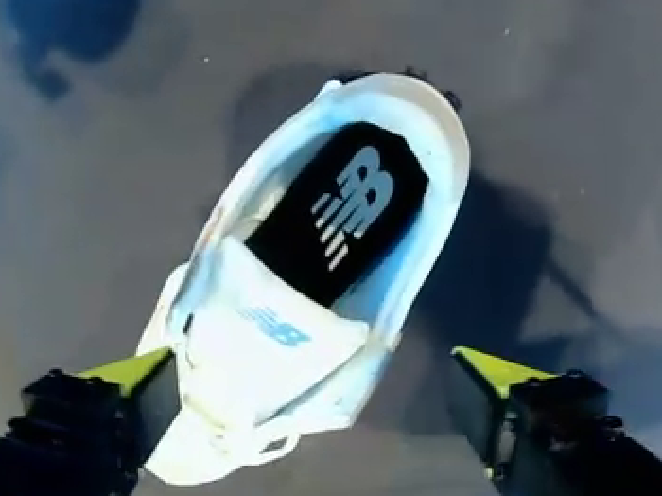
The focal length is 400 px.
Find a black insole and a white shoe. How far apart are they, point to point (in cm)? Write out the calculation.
Black insole: pixel (350, 203), depth: about 19.6 cm
White shoe: pixel (288, 305), depth: about 14.0 cm
Difference in the image plane: about 4.5 cm
Depth difference = 19.6 - 14.0 = 5.6 cm
Straight-line distance = sqrt(difference in the image plane^2 + depth difference^2) = sqrt(4.5^2 + 5.6^2) = 7.2 cm
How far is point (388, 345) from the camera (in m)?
0.151
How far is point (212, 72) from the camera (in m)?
0.238
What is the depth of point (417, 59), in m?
0.229
